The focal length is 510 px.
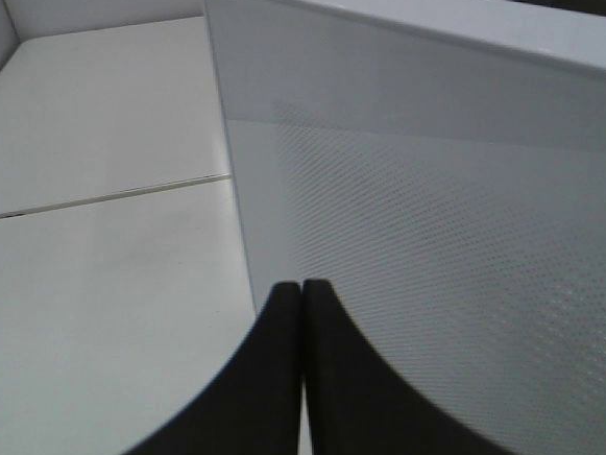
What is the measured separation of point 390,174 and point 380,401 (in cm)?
12.7

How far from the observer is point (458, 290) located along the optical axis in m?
0.194

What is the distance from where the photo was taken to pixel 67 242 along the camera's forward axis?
51.1 cm

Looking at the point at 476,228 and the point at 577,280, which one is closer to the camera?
the point at 577,280

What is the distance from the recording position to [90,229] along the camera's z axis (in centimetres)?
52.5

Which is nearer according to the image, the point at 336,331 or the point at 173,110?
the point at 336,331

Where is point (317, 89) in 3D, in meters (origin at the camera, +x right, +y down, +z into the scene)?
(0.006, -0.053, 0.194)

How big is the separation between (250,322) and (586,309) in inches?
11.21

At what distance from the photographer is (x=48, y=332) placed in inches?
16.46

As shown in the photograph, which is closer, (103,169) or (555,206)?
(555,206)

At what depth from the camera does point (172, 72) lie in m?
0.853

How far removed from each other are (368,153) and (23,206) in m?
0.500

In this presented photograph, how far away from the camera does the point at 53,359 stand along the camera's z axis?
39.5cm

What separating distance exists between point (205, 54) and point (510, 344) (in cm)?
84.2

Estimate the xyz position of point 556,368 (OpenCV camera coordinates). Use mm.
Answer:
(84, 47, 175)

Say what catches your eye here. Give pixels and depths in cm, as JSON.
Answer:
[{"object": "open door", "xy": [439, 239], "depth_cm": 18.9}]

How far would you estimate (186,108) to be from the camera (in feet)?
2.418

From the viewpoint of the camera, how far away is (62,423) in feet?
1.153
